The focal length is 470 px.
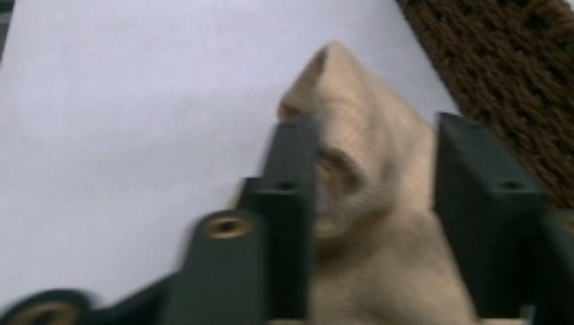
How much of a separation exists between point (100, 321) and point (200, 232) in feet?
0.054

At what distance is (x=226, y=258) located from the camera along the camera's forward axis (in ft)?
0.214

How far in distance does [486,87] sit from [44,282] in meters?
0.181

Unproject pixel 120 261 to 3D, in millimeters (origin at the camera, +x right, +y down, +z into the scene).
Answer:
(-57, 34, 171)

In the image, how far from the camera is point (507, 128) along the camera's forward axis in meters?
0.183

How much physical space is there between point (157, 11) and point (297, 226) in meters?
0.205

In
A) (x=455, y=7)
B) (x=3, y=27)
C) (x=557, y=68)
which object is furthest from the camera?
(x=3, y=27)

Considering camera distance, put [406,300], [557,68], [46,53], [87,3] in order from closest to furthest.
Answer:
[406,300] < [557,68] < [46,53] < [87,3]

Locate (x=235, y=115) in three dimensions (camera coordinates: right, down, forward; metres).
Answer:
(-0.023, -0.021, 0.210)

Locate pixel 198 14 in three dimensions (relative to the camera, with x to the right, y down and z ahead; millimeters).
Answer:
(-46, -78, 247)

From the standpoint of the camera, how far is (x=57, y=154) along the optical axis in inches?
7.66

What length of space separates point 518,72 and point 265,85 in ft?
0.362

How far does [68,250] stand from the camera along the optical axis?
17.3 cm

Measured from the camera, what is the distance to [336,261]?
5.17 inches

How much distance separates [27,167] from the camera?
0.191m

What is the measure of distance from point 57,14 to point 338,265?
0.658 ft

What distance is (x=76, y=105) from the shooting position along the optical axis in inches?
8.24

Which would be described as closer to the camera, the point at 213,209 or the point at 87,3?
the point at 213,209

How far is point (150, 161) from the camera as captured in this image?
0.638 ft

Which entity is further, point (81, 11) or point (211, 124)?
point (81, 11)

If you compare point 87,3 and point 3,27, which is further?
point 3,27

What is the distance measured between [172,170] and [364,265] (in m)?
0.094

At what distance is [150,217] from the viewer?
0.592ft
